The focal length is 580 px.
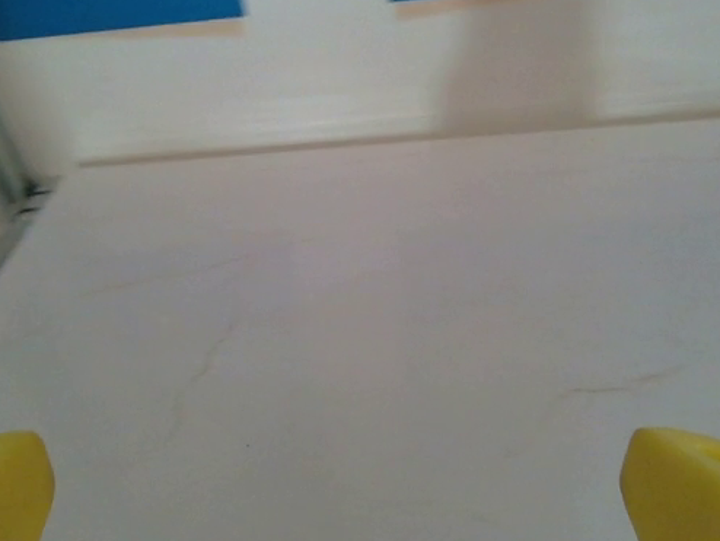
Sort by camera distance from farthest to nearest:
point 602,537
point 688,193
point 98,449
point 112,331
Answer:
point 688,193 → point 112,331 → point 98,449 → point 602,537

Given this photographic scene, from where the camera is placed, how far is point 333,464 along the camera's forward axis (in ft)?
1.020

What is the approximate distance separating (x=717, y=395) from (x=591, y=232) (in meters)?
0.148

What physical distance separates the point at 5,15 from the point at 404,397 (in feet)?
1.617

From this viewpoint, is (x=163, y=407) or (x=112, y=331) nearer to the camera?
(x=163, y=407)

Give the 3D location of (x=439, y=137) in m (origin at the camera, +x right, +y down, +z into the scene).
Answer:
(0.081, -0.136, 0.587)

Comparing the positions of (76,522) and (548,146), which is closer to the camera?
(76,522)

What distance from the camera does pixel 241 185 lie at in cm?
52.3

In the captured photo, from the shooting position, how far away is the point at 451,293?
1.312 feet

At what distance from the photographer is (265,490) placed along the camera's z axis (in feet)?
0.990

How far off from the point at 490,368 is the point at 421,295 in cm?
7.3

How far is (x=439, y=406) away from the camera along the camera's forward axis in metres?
0.334

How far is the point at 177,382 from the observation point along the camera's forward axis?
358 mm

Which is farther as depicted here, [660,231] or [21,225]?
[21,225]

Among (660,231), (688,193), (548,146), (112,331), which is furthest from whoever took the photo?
(548,146)

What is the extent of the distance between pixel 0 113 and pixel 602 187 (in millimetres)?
580

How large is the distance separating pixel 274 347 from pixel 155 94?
32.2 cm

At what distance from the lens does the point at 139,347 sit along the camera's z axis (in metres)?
0.382

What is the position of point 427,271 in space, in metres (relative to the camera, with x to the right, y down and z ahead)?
(0.048, 0.001, 0.418)

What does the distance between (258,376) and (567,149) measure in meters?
0.349

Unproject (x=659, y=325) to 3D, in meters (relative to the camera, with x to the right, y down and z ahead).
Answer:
(0.186, 0.034, 0.367)

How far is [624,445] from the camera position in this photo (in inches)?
12.20

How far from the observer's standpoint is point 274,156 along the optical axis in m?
0.557
